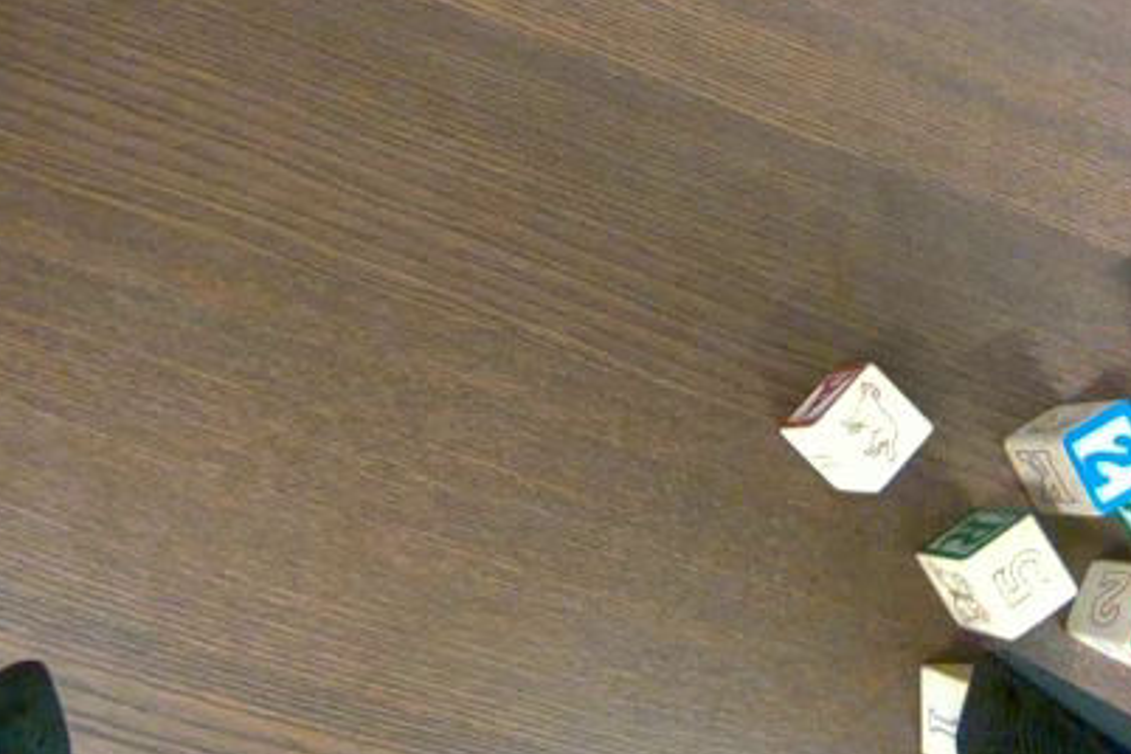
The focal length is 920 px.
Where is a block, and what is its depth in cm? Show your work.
Location: (859, 429)
Edge pixels: (818, 469), (895, 391)
Apparent size = √((895 − 818)² + (469 − 391)²) = 110 px
True size ≈ 3.6 cm
Distance from the camera = focal length × true size ÷ apparent size = 920 × 3.6 ÷ 110 = 30.1 cm
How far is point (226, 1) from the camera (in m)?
0.31
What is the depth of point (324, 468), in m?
0.30
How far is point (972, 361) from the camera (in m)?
0.33
